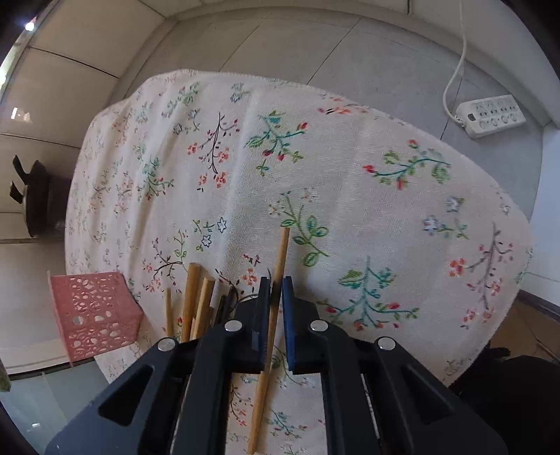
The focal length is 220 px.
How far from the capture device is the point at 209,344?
6.4 centimetres

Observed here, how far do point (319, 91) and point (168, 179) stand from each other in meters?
0.141

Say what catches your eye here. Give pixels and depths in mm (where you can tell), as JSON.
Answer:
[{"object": "floral cloth", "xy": [315, 168], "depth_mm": 119}, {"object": "power strip", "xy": [490, 116]}, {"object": "single wooden chopstick", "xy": [278, 259], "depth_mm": 123}]

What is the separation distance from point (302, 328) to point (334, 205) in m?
0.068

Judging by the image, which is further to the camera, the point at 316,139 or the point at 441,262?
the point at 316,139

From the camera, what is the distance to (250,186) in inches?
5.33

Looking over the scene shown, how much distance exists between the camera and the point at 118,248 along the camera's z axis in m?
0.211

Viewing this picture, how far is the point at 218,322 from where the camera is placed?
5.50 inches

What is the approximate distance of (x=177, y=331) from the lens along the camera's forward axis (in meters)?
0.166

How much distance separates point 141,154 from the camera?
19.0cm

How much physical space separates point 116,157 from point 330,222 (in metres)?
0.287

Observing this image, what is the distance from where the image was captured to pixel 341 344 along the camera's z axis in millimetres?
64

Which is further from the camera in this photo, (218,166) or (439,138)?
(439,138)

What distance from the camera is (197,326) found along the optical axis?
14.0 cm

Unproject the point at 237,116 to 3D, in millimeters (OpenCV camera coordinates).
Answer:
(-28, -84, 139)

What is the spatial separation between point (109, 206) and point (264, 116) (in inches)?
9.36

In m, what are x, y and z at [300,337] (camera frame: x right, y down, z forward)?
(0.009, 0.038, 0.071)

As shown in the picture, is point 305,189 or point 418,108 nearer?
point 305,189
